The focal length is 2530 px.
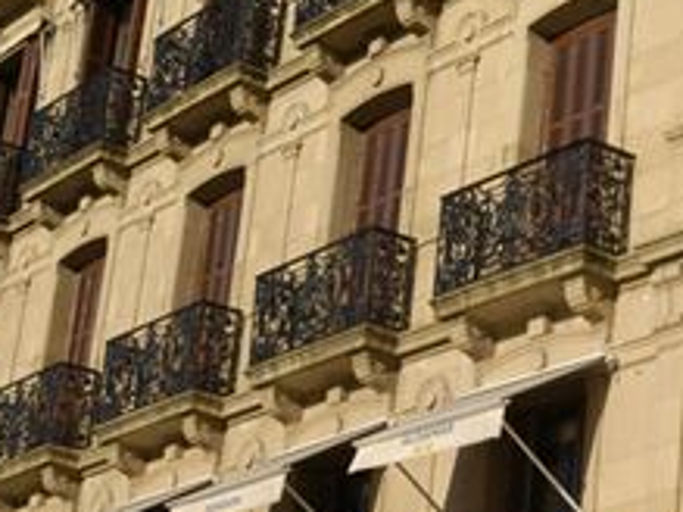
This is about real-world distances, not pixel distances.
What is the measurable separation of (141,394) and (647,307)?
7066 millimetres

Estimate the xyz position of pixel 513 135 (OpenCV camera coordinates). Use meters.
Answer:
(1.42, -1.00, 20.97)

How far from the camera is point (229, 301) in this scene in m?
24.5

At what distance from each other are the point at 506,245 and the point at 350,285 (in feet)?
6.97

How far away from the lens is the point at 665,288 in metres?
18.6

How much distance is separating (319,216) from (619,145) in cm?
423

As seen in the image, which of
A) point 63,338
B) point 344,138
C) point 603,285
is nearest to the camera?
point 603,285

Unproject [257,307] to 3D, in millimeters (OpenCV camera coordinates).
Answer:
(-759, 467, 23036)

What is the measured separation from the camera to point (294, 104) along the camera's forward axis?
24.3 metres

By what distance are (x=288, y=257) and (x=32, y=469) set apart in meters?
4.01

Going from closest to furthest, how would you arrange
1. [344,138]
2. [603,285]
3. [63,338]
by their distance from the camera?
[603,285], [344,138], [63,338]

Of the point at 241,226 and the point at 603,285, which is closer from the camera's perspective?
the point at 603,285

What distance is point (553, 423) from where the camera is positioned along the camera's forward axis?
788 inches

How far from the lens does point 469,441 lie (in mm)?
18735

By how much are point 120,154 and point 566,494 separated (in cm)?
959

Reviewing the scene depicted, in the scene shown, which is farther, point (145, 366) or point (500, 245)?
point (145, 366)

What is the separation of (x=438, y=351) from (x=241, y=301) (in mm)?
3752

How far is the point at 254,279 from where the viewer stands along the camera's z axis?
23.9 meters

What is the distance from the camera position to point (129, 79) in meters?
27.4

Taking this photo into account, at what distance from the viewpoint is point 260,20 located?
25072mm

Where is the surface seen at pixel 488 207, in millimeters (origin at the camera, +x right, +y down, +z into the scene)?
(1185, -392, 20450)

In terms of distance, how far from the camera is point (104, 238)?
27.2 m

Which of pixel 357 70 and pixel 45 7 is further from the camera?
pixel 45 7
